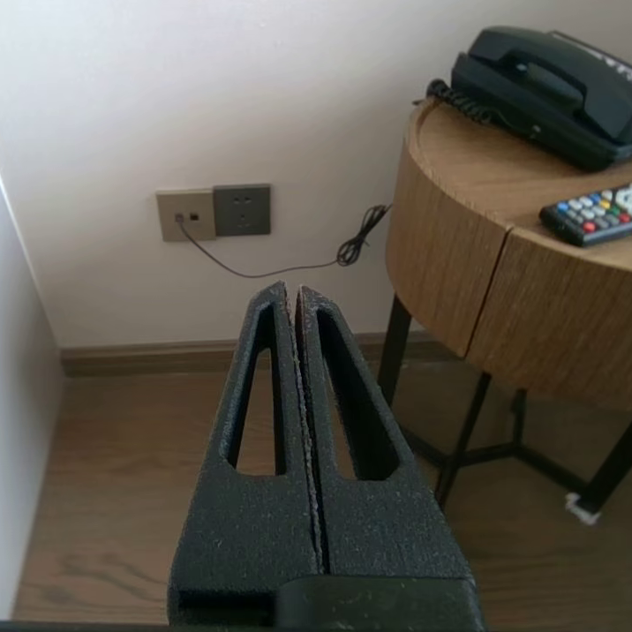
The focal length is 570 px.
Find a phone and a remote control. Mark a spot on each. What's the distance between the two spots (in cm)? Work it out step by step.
Phone: at (599, 109), depth ≈ 50.6 cm
Remote control: at (619, 211), depth ≈ 45.1 cm
Offset across the image ≈ 10.4 cm
Depth offset = 50.6 − 45.1 = 5.5 cm
Straight-line distance = √(offset across the image² + depth offset²) = √(10.4² + 5.5²) = 11.8 cm
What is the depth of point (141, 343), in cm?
118.2
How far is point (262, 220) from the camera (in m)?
0.966
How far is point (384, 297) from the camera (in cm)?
113.1
